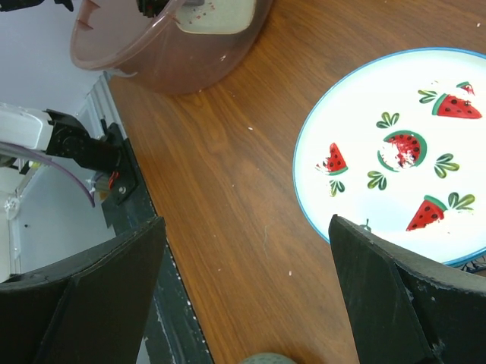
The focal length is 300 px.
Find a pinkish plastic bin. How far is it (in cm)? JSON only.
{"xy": [179, 51], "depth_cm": 42.0}
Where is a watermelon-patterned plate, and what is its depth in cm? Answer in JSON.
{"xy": [390, 149], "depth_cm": 28.2}
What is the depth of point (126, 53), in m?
0.406
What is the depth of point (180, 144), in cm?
53.2
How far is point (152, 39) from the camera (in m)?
0.382
